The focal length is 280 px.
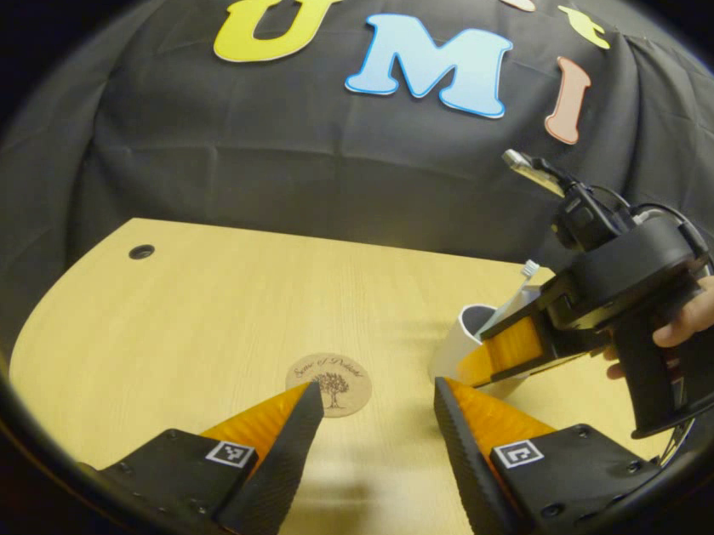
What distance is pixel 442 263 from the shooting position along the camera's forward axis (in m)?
0.624

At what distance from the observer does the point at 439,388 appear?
13.2 cm

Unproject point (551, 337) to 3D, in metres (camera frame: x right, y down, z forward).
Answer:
(0.123, 0.052, 0.137)

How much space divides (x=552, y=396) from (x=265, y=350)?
1.361 feet

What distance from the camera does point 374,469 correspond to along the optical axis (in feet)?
0.637

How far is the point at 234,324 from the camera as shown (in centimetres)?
34.9

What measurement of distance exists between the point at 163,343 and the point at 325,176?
1.882 ft

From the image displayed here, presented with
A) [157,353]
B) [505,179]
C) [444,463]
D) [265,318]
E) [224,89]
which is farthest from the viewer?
[505,179]

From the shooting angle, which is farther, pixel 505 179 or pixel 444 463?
pixel 505 179

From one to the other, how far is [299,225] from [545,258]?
0.848 m

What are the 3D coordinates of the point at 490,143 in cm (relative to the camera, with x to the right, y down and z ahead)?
(35.9, -38.9, 60.8)

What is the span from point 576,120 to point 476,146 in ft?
1.355

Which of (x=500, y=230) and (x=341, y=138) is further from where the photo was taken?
(x=500, y=230)

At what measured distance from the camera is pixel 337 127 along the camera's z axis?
60.4 centimetres

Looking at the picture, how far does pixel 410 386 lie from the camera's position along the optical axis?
30.1 centimetres

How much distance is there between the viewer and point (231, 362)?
0.949 feet

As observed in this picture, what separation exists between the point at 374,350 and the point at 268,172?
57.9 cm

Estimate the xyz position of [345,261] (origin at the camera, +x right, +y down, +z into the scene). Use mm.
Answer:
(-25, -14, 561)

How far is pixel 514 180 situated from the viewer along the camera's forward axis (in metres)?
0.661

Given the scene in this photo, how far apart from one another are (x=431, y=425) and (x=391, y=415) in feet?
0.155

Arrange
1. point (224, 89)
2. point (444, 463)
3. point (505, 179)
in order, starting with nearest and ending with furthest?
point (444, 463)
point (224, 89)
point (505, 179)

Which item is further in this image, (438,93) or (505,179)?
(505,179)

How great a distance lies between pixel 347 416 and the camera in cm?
25.1
